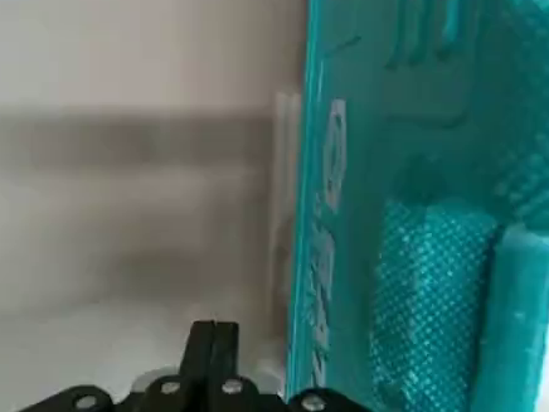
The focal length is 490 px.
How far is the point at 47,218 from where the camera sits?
24.1cm

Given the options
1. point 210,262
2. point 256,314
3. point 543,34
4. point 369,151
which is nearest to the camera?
point 543,34

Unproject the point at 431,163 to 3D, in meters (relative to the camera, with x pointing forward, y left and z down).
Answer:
(0.120, -0.037, -0.010)

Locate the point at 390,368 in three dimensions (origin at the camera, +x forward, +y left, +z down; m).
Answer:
(0.133, -0.031, 0.043)

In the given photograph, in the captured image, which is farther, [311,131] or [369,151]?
[311,131]

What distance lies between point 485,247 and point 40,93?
207 millimetres

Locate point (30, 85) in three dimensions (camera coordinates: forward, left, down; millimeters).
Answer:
(224, 116, -58)

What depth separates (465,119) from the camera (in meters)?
0.107

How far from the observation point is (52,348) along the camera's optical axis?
25.7cm

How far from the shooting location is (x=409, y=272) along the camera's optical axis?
0.126 m

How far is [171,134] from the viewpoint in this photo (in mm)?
274

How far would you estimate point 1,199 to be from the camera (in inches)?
8.93

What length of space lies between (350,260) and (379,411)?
49mm

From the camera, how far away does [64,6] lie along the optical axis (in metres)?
0.225

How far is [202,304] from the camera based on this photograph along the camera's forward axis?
31.1cm

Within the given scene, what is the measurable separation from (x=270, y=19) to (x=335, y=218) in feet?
0.535

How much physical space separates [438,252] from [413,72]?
0.156ft

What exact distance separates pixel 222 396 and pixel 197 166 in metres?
0.196

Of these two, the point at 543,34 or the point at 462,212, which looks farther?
the point at 462,212

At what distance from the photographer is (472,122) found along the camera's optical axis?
0.105 meters

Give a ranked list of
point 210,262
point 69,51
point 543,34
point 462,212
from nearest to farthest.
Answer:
point 543,34, point 462,212, point 69,51, point 210,262

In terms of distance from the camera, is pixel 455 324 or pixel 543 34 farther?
pixel 455 324

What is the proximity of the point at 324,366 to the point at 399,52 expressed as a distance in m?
0.123
